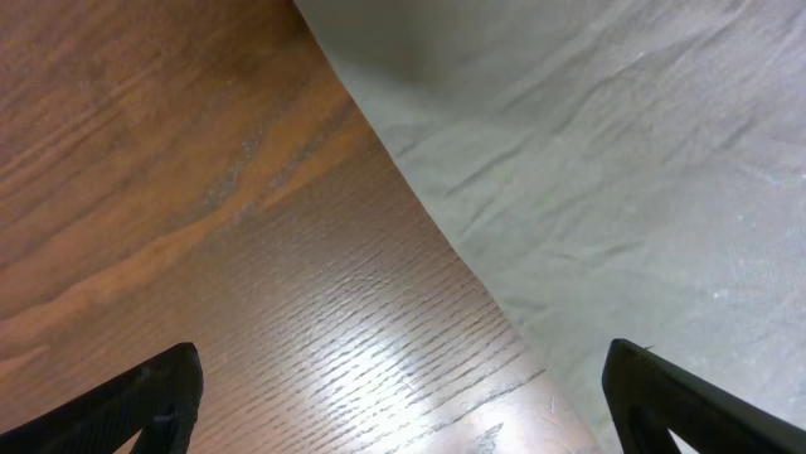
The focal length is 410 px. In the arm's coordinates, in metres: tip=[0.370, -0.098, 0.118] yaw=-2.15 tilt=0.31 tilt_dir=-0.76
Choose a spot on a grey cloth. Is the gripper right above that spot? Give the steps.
Grey cloth: pixel (588, 121)
Going straight down, the gripper lands at: (387, 262)
Gap right in the image ≈ 0.094 m
Gap up in the image ≈ 0.072 m
Image right, in the arm's axes = (cos(yaw), sin(yaw)) = (cos(-2.15), sin(-2.15)) = (-0.547, -0.837)
Image up, in the arm's axes = (-sin(yaw), cos(yaw)) = (0.837, -0.547)
Move = gap right · image right + gap up · image up = 0.094 · (-0.547, -0.837) + 0.072 · (0.837, -0.547) = (0.009, -0.118) m
New position = tip + move = (0.370, -0.098) + (0.009, -0.118) = (0.379, -0.216) m
Length of the move = √(0.009² + (-0.118)²) = 0.118 m
Lined up (within 0.02 m)? 0.118 ≥ 0.02, so no
